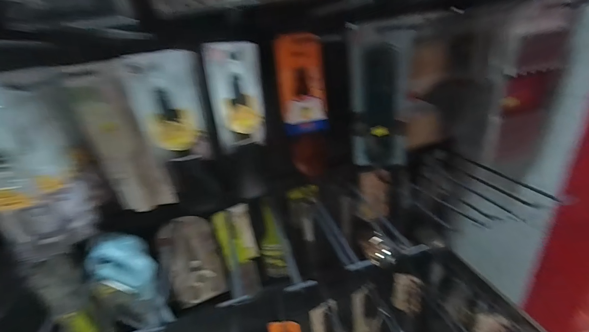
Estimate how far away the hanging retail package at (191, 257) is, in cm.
68.8
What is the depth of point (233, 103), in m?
0.429
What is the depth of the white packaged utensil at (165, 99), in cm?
39.6
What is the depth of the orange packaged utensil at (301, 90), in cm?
52.0
